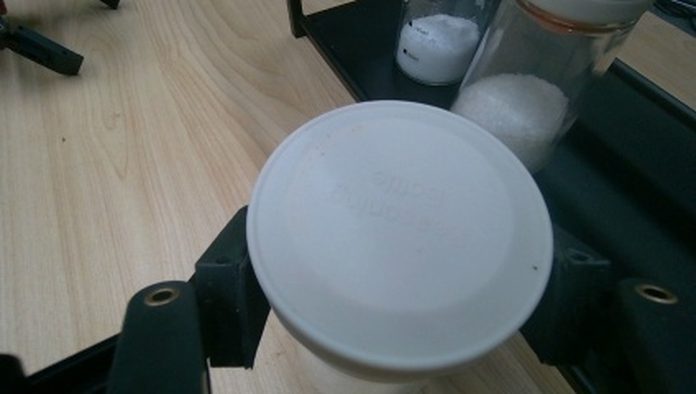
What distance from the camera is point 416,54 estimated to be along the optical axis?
0.820ft

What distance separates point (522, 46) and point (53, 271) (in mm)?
272

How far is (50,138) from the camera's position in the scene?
255 millimetres

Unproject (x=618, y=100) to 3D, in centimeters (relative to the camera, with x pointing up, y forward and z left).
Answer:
(7.1, 26.1, -19.9)

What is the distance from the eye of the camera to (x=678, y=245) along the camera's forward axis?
7.83 inches

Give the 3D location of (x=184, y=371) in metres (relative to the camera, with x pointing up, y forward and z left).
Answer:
(-0.024, 0.050, 0.023)

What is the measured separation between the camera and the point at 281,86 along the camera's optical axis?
0.285m

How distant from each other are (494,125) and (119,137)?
0.252 m

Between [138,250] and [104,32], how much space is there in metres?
0.237

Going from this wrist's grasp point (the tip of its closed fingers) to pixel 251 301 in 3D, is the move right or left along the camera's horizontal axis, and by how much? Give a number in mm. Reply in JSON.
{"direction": "left", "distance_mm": 29}

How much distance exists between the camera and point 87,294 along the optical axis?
0.196 m

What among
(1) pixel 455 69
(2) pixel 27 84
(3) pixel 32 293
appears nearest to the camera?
(3) pixel 32 293

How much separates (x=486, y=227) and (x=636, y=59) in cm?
34.7

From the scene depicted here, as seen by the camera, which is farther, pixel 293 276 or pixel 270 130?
pixel 270 130

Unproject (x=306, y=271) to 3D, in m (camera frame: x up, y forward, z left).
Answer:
(-0.014, 0.066, 0.008)

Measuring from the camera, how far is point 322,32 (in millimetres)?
301

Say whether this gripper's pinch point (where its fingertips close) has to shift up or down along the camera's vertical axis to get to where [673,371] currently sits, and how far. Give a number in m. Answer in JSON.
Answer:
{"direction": "down", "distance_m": 0.017}

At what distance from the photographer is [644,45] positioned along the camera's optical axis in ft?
1.038

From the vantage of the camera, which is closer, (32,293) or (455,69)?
(32,293)

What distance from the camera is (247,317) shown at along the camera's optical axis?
72mm

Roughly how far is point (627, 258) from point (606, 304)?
165 mm

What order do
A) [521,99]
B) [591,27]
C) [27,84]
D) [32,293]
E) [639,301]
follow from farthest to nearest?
[27,84], [32,293], [521,99], [591,27], [639,301]

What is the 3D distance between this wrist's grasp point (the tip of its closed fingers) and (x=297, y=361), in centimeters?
10.6

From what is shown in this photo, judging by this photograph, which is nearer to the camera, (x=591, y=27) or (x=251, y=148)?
(x=591, y=27)

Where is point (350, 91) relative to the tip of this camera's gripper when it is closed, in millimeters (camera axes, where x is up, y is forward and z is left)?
(86, 154, 7)

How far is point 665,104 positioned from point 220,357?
0.327 m

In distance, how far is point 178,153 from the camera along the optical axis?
9.80 inches
